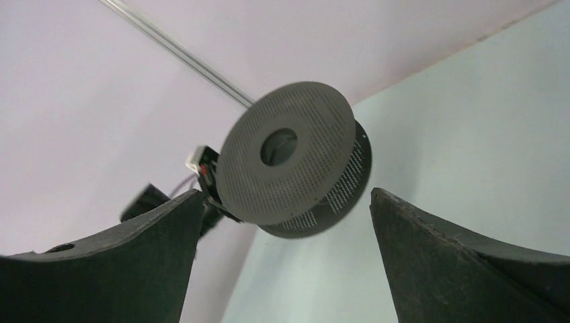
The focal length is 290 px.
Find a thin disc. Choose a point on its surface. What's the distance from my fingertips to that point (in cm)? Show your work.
Where the fingertips would meet: pixel (286, 196), depth ≈ 14.9 cm
Thin disc: pixel (275, 180), depth ≈ 33.2 cm
Ahead = object depth - fingertip depth = 33.2 - 14.9 = 18.3 cm
Right of the fingertips ≈ -1.3 cm
Down from the fingertips ≈ 0.3 cm
Straight-line distance = √(ahead² + right² + down²) = √(18.3² + (-1.3)² + 0.3²) = 18.3 cm
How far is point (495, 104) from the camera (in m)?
0.473
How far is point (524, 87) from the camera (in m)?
0.448
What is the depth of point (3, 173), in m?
0.619
